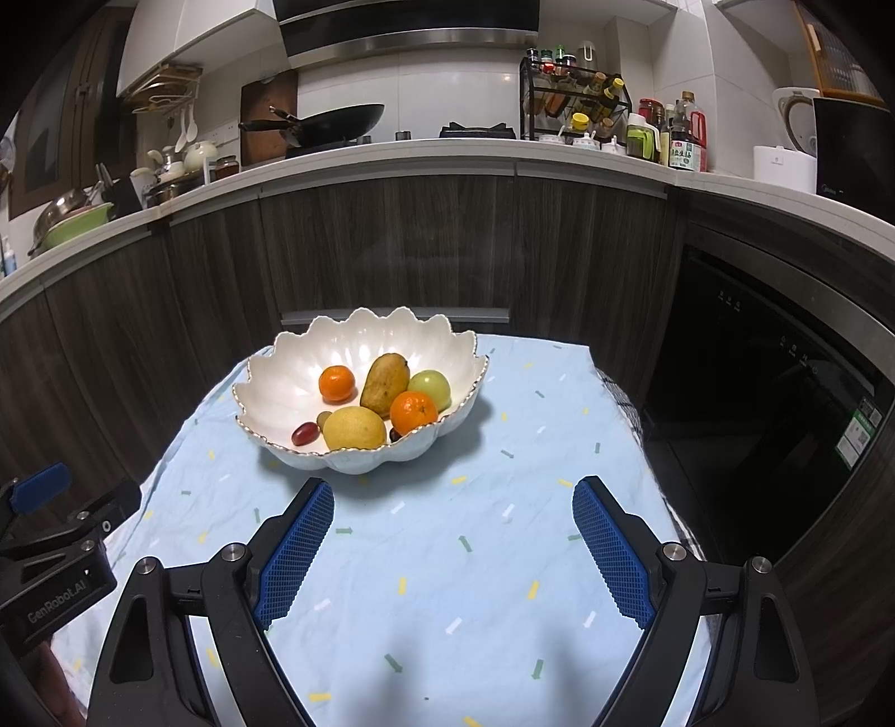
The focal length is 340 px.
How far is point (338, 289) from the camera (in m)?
0.767
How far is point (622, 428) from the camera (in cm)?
34.7
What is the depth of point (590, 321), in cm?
78.0
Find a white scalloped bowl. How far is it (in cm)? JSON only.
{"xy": [281, 397], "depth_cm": 38.6}
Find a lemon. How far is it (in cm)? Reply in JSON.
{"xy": [358, 428], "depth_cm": 29.5}
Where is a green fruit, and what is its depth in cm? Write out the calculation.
Position in the image: (430, 382)
Edges: (414, 374), (450, 399)
Size in the image = √((450 - 414)² + (399 - 374)²) = 44 px
Real size ≈ 4.7 cm
Depth = focal length × real size / size in the image = 340 × 4.7 / 44 = 36.3 cm
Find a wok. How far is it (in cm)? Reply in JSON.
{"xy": [340, 124], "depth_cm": 70.9}
